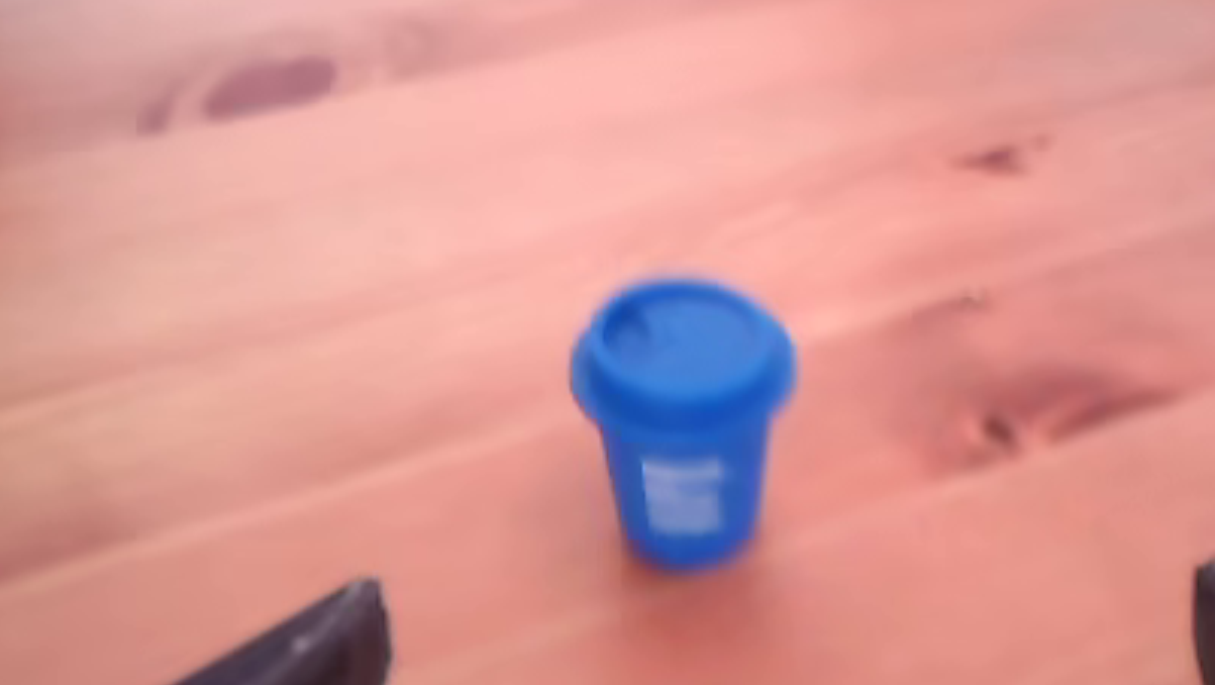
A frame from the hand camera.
Let's figure out how wide the blue capsule is.
Answer:
31 millimetres
